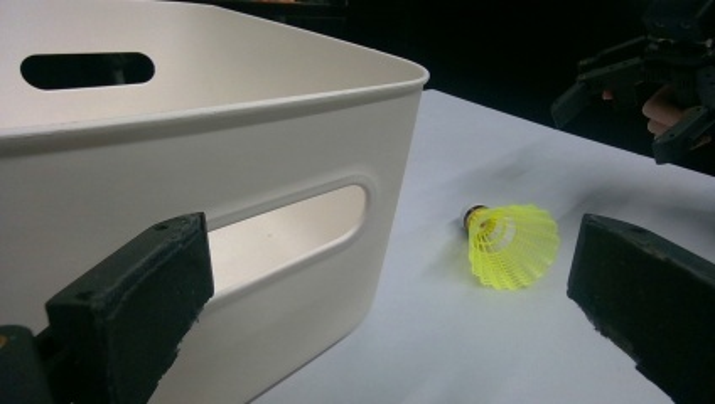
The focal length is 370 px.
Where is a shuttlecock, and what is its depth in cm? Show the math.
Pixel: (513, 244)
Endpoints: (511, 206), (515, 290)
Span in pixels = sqrt((515 - 511)^2 + (290 - 206)^2) = 84 px
Actual span: about 6.6 cm
Distance = focal length * actual span / span in pixels = 370 * 6.6 / 84 = 29.1 cm
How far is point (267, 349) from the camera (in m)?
0.159
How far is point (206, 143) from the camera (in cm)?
9.7
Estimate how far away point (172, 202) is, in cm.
9.8
